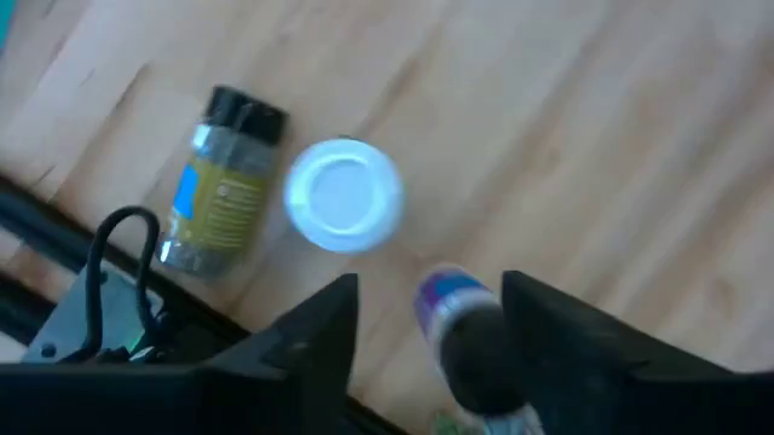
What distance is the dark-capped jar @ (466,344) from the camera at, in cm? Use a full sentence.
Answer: In this image, the depth of the dark-capped jar @ (466,344) is roughly 17.4 cm.
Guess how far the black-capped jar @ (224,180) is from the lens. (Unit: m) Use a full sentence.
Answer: Seen from the camera, the black-capped jar @ (224,180) lies at a depth of 0.213 m.
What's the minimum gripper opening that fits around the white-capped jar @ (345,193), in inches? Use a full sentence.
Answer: The physical width of the white-capped jar @ (345,193) comes out to 1.9 in.
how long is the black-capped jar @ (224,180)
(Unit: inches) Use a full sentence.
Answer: Measured end to end, the black-capped jar @ (224,180) is approximately 4.2 in.
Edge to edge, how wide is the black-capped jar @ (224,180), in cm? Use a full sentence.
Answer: Width-wise, the black-capped jar @ (224,180) comes in at 4.7 cm.
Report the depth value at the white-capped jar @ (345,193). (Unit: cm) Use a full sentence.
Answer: In this image, the depth of the white-capped jar @ (345,193) is roughly 15.3 cm.
